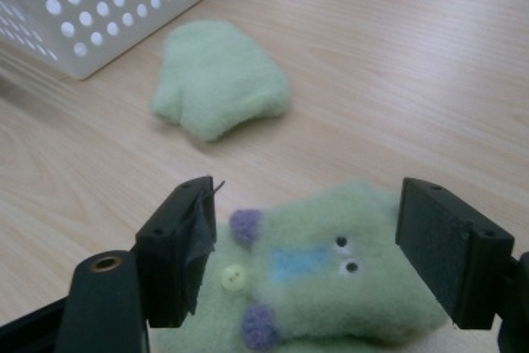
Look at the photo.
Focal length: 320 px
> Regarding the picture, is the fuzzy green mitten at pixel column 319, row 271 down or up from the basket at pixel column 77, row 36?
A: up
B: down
B
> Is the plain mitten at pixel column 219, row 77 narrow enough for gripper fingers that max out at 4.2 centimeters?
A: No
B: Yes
A
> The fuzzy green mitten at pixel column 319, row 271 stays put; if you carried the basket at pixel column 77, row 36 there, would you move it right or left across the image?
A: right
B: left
A
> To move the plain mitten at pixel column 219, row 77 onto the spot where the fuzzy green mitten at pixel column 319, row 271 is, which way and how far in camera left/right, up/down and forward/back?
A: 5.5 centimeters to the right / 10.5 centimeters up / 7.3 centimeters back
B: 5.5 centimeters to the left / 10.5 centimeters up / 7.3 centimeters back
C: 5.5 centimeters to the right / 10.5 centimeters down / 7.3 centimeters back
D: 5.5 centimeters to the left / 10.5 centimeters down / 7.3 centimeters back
C
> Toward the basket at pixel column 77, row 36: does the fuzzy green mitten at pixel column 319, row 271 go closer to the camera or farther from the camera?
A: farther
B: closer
A
